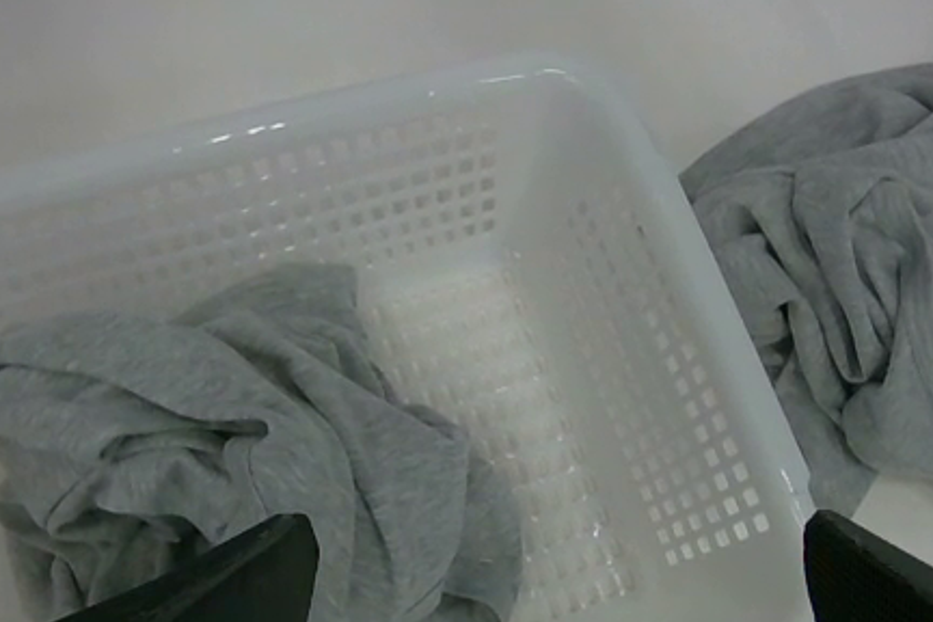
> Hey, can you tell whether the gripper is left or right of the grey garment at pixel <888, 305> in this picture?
left
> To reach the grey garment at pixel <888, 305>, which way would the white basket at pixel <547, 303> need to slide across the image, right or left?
right
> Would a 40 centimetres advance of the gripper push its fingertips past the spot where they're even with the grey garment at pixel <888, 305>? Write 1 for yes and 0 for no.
1
